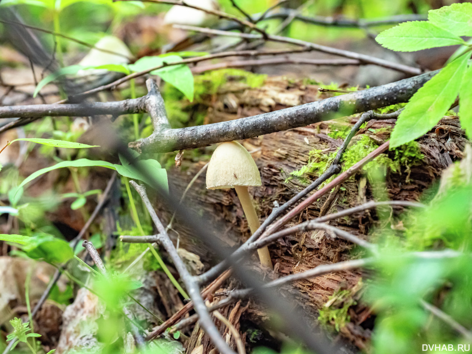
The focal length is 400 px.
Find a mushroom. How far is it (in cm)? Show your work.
Position in the image: (239, 179)
Edge pixels: (222, 143), (271, 268)
Span in the image = sqrt((271 - 222)**2 + (268 - 143)**2) = 134 px
Real span ~ 7.8 cm
Distance from the camera = focal length * real span / span in the image = 400 * 7.8 / 134 = 23.3 cm
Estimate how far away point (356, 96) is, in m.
0.218
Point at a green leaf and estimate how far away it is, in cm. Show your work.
Position in the image: (119, 168)
Edge pixels: (27, 177), (164, 170)
Span in the image = sqrt((164 - 27)**2 + (177 - 170)**2) = 137 px
Real span ~ 8.2 cm
Distance from the camera = focal length * real span / span in the image = 400 * 8.2 / 137 = 23.9 cm
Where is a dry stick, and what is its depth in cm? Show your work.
Position in the image: (281, 118)
Edge pixels: (131, 146), (437, 70)
Span in the image = sqrt((437 - 131)**2 + (146 - 70)**2) = 315 px
Real span ~ 17.3 cm
Distance from the camera = focal length * real span / span in the image = 400 * 17.3 / 315 = 22.0 cm
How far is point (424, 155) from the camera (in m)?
0.213
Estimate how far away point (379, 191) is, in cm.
21.8
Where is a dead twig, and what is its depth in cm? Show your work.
Position in the image: (309, 45)
Edge pixels: (175, 24), (421, 70)
Span in the image = sqrt((421 - 175)**2 + (70 - 24)**2) = 250 px
Real span ~ 23.9 cm
Distance from the camera = focal length * real span / span in the image = 400 * 23.9 / 250 = 38.2 cm
